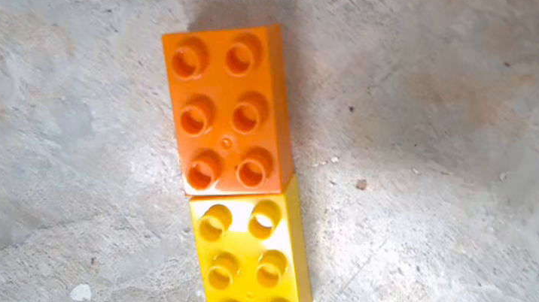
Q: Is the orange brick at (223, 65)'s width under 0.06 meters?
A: yes
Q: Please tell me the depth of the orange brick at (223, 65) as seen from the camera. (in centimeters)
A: about 15.1 centimeters
